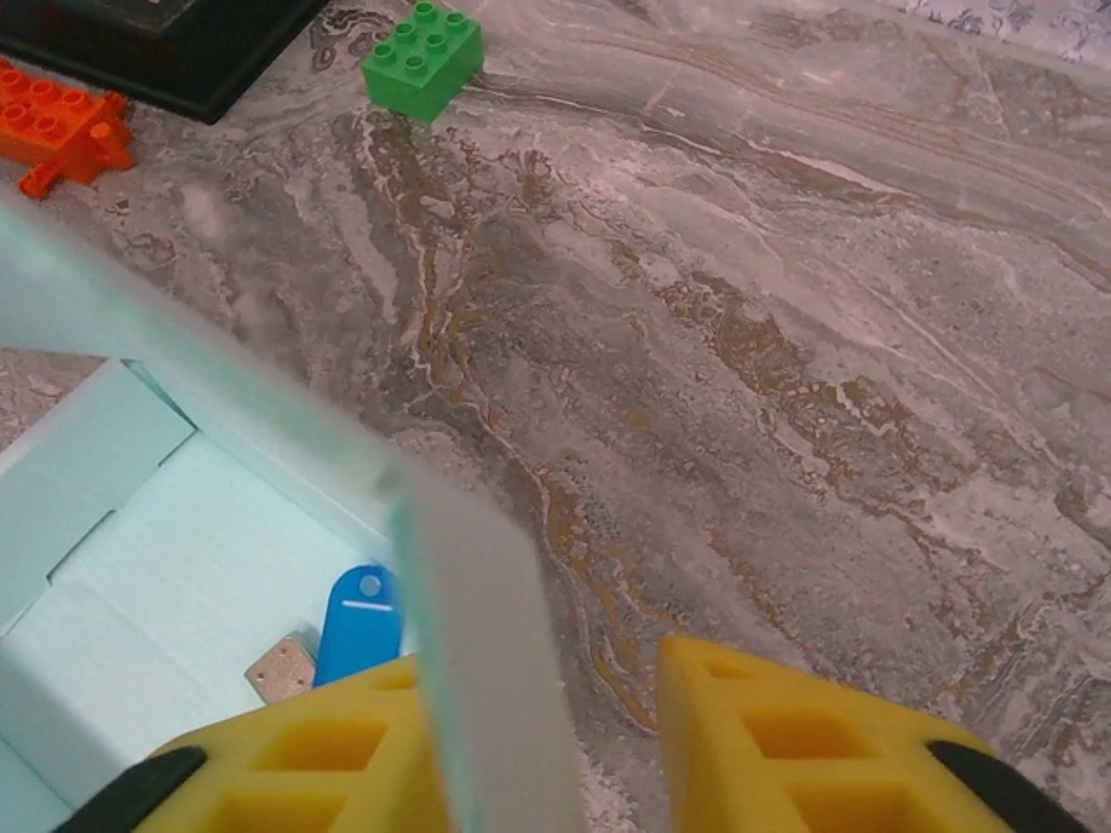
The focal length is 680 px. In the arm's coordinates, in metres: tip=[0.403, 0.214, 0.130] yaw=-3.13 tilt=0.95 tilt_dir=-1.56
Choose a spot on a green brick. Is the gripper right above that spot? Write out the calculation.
Green brick: pixel (420, 59)
Spot straight below the gripper: (566, 734)
Offset right in the picture ≈ -0.055 m
Offset up in the picture ≈ 0.256 m
Picture right, in the arm's axes = (cos(yaw), sin(yaw)) = (cos(-3.13), sin(-3.13)) = (-1.000, -0.012)
Picture up, in the arm's axes = (-sin(yaw), cos(yaw)) = (0.012, -1.000)
Move = offset right × picture right + offset up × picture up = -0.055 × (-1.000, -0.012) + 0.256 × (0.012, -1.000) = (0.058, -0.255) m
Goal = tip + move = (0.403, 0.214) + (0.058, -0.255) = (0.461, -0.041) m
Distance to move = √(0.058² + (-0.255)²) = 0.262 m
Lined up (within 0.02 m)? 0.262 ≥ 0.02, so no
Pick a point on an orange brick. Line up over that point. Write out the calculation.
Orange brick: pixel (61, 122)
Spot straight below the gripper: (566, 734)
Offset right in the picture ≈ -0.199 m
Offset up in the picture ≈ 0.226 m
Picture right, in the arm's axes = (cos(yaw), sin(yaw)) = (cos(-3.13), sin(-3.13)) = (-1.000, -0.012)
Picture up, in the arm's axes = (-sin(yaw), cos(yaw)) = (0.012, -1.000)
Move = offset right × picture right + offset up × picture up = -0.199 × (-1.000, -0.012) + 0.226 × (0.012, -1.000) = (0.202, -0.224) m
Goal = tip + move = (0.403, 0.214) + (0.202, -0.224) = (0.605, -0.010) m
Distance to move = √(0.202² + (-0.224)²) = 0.302 m
Lined up to begin with (within 0.02 m)? 0.302 ≥ 0.02, so no
